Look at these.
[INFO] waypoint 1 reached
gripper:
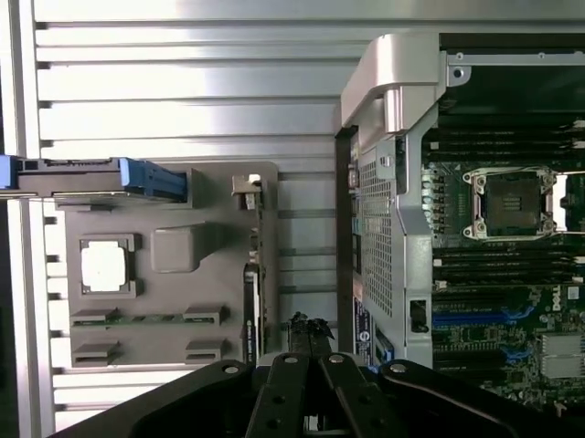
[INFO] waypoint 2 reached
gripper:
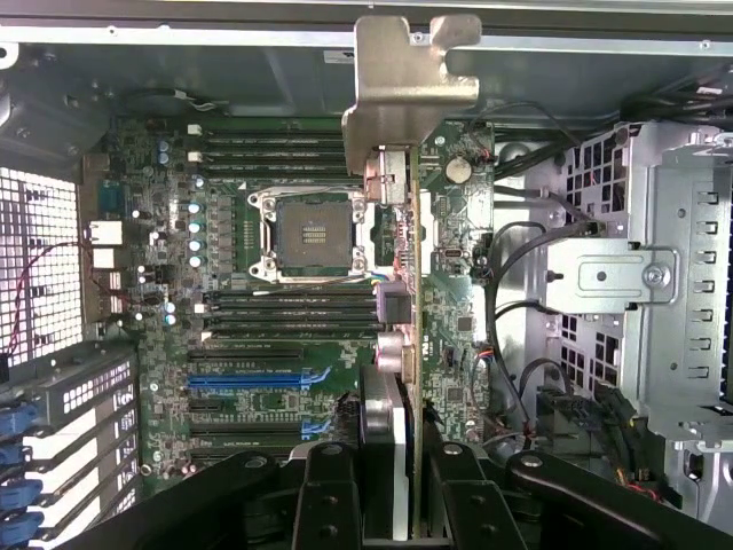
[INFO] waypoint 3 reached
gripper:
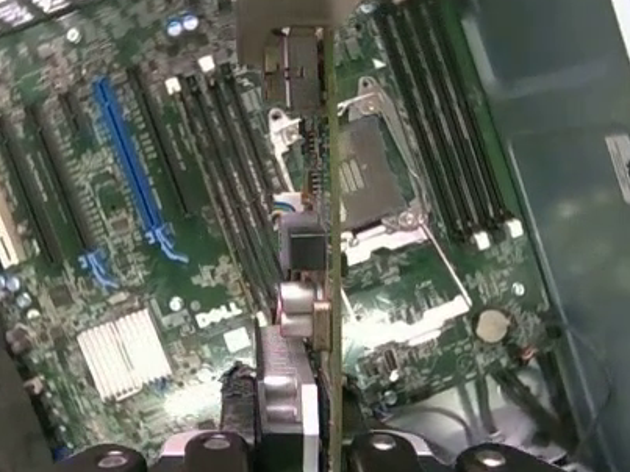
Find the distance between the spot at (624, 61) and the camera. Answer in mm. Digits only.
226
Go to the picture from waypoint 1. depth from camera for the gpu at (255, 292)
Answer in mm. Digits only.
299
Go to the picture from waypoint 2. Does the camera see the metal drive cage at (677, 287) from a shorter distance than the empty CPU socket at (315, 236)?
yes
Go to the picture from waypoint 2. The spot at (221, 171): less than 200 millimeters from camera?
no
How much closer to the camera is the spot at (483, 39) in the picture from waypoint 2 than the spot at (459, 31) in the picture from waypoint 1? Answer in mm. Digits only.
168
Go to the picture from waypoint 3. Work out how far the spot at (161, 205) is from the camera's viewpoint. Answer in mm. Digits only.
349
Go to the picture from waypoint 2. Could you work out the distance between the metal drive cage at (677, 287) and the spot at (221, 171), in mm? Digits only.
332
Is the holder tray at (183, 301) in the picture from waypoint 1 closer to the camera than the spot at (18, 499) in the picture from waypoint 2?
no
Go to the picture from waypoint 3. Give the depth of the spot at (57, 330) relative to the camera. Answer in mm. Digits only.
351
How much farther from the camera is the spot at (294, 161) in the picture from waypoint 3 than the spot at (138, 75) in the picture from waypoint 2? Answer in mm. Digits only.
97
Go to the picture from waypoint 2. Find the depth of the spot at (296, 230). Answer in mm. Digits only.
354
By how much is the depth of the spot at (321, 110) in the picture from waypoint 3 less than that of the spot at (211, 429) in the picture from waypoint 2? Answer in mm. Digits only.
239
